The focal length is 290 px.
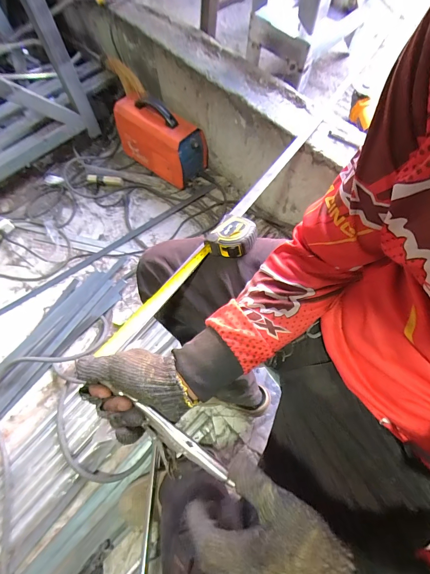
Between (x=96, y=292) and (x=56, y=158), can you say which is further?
(x=56, y=158)

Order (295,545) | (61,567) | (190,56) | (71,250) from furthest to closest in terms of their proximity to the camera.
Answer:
(71,250), (190,56), (61,567), (295,545)

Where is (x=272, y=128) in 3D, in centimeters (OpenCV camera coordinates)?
(15.2, -41.8, 76.7)

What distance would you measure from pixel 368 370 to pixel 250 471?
15.8 cm

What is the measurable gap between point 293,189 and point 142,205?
1.862 ft

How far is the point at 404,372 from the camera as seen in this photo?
270 mm

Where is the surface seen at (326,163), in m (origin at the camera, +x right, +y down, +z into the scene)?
(0.277, -0.308, 0.723)

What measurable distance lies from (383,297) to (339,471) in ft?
0.69

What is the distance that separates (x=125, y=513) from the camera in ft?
2.30

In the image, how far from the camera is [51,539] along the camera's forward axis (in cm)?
72.8

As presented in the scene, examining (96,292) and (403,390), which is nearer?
(403,390)

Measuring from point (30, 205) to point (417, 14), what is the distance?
1.59 metres

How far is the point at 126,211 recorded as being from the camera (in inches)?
43.62

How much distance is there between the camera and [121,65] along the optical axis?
984 mm

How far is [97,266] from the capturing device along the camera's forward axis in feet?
3.35

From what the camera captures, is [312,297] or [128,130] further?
[128,130]

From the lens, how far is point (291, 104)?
0.80 metres

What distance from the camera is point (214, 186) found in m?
1.12

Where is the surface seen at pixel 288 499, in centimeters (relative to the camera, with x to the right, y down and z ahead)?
(6.7, 19.6, 26.8)

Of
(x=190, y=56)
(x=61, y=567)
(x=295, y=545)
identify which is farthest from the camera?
(x=190, y=56)

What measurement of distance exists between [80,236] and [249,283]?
0.89 m

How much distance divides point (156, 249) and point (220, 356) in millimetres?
271

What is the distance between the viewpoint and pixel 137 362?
0.32 m
